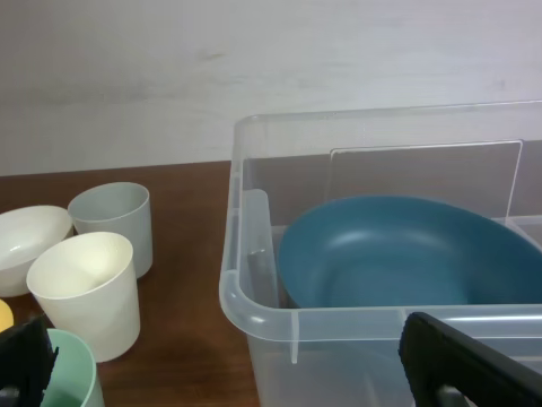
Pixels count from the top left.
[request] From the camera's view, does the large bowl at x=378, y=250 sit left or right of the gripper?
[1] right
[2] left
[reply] 1
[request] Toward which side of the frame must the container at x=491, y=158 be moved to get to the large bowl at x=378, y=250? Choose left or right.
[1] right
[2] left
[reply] 2
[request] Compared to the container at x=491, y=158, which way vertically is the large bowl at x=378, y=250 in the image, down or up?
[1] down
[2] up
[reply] 1
